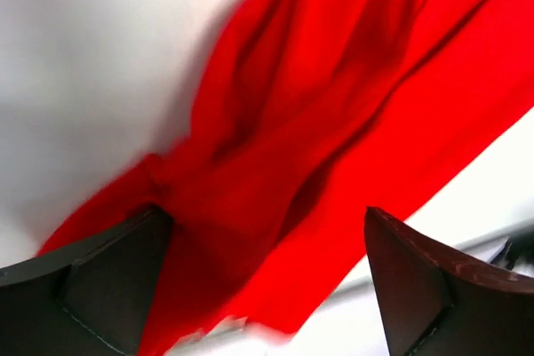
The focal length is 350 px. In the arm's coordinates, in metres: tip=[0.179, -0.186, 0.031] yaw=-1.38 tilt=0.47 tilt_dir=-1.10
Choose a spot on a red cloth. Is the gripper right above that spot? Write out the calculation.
Red cloth: pixel (362, 77)
Where the gripper would land: (265, 213)
Offset right in the image ≈ 0.046 m
Offset up in the image ≈ 0.049 m
Image right, in the arm's axes = (cos(yaw), sin(yaw)) = (cos(-1.38), sin(-1.38)) = (0.190, -0.982)
Image up, in the arm's axes = (-sin(yaw), cos(yaw)) = (0.982, 0.190)
Move = offset right · image right + offset up · image up = 0.046 · (0.190, -0.982) + 0.049 · (0.982, 0.190) = (0.057, -0.036) m
Target = tip + move = (0.179, -0.186) + (0.057, -0.036) = (0.236, -0.222) m
Length of the move = √(0.057² + (-0.036)²) = 0.067 m
Lined up (within 0.02 m)? 0.067 ≥ 0.02, so no
